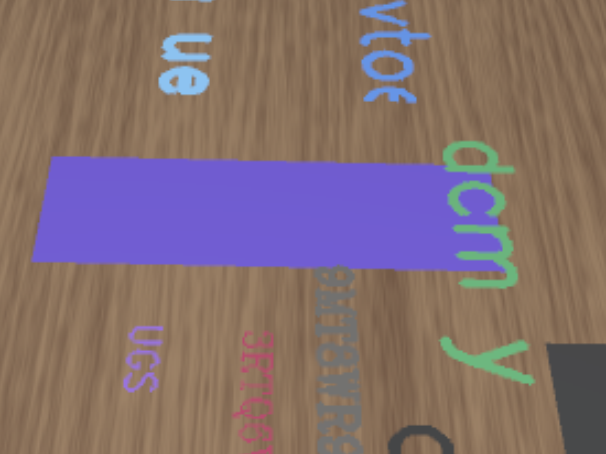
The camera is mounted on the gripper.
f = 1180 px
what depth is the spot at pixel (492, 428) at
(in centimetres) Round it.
I'd estimate 26 cm.
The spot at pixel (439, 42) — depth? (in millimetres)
Around 366 mm.
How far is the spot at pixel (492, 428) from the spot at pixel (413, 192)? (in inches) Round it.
About 3 in.
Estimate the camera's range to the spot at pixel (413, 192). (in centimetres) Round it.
It's about 32 cm away.
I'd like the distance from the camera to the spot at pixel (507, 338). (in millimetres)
The spot at pixel (507, 338) sits about 284 mm away.
